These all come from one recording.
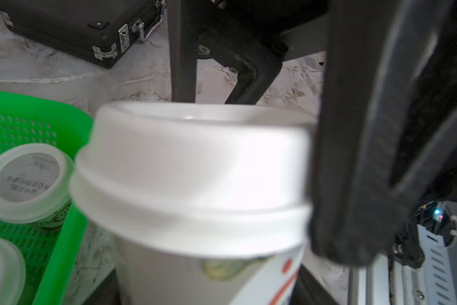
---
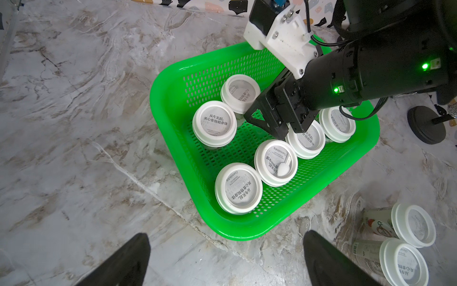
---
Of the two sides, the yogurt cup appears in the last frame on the right.
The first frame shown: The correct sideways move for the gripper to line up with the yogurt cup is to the left.
